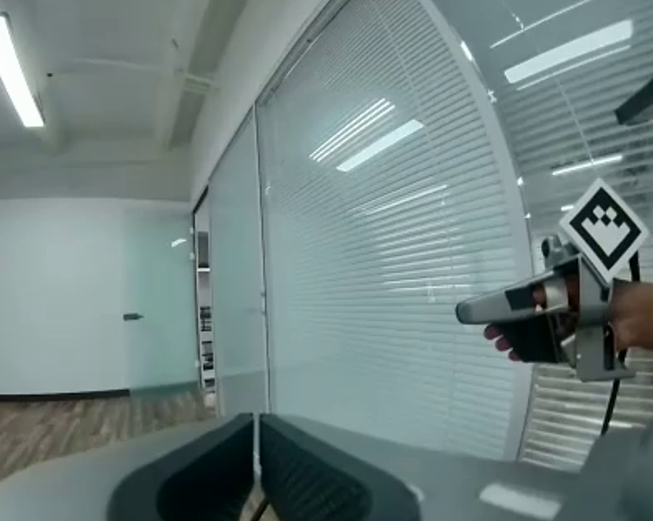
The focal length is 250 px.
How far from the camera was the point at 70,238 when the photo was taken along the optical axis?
1664mm

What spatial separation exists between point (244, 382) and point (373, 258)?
117.2 centimetres

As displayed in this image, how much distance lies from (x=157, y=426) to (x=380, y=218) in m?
2.18

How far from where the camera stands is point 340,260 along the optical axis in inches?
32.56

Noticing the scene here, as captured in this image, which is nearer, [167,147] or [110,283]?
[110,283]

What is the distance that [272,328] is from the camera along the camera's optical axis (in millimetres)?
1135

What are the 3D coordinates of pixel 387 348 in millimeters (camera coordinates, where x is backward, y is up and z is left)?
(-674, -235, -173)

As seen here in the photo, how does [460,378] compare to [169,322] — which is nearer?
[460,378]

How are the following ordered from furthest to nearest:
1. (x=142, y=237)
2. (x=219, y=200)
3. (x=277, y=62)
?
(x=142, y=237), (x=219, y=200), (x=277, y=62)

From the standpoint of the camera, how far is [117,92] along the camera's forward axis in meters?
1.62

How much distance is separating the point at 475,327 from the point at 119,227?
287.8cm

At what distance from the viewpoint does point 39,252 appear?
1426 millimetres

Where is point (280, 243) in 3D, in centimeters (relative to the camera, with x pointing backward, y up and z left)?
(-110.1, 7.6, 19.9)

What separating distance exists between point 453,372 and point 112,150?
11.104 ft

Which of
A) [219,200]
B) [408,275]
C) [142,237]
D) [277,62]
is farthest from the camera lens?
[142,237]

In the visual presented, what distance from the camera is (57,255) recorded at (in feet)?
5.09

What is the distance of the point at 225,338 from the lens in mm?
1623

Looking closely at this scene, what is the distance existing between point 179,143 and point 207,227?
119.3 centimetres

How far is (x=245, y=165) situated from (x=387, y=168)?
97.8 cm

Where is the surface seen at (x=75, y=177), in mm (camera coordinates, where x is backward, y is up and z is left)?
(-1765, 1005, 2526)

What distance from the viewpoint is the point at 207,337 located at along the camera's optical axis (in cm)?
246.2

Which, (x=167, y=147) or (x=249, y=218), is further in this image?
(x=167, y=147)

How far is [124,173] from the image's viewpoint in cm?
212.2
